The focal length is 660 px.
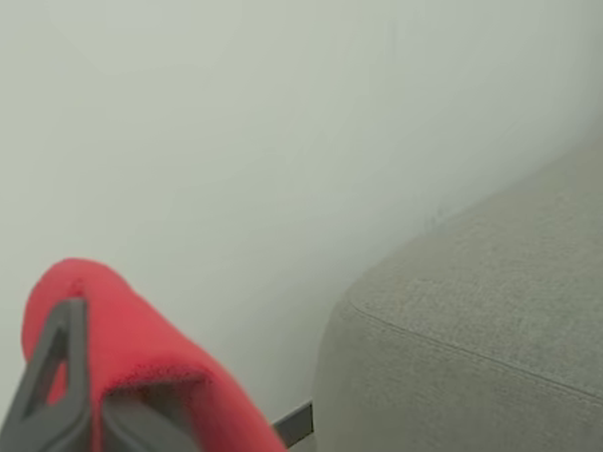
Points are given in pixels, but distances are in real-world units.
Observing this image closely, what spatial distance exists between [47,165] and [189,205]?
7.25 inches

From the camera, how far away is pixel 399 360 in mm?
568

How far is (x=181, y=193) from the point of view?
2.497 ft

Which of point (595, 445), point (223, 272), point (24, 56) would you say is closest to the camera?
point (595, 445)

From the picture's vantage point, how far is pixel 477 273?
58.1cm

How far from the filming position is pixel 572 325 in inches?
19.62

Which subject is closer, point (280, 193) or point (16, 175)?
point (16, 175)

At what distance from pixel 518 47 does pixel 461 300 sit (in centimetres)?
65.3

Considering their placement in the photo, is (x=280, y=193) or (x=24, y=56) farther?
(x=280, y=193)

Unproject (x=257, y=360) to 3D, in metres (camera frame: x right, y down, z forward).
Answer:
(-0.058, 0.177, 0.886)

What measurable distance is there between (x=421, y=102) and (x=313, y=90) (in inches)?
7.65

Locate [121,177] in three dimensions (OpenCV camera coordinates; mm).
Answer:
(-194, -53, 707)

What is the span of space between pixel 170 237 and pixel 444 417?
36.0 centimetres

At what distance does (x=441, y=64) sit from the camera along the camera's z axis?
100.0cm

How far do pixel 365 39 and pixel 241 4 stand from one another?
0.644 feet

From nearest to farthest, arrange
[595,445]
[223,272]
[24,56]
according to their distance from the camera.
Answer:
[595,445] → [24,56] → [223,272]

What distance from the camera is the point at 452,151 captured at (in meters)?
1.052

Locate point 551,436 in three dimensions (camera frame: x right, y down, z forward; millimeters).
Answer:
(151, 133, 475)

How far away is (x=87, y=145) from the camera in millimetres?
673

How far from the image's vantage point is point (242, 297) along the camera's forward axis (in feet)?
2.790

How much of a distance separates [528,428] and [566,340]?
62 millimetres

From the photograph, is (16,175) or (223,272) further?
(223,272)

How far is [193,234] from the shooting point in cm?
78.3
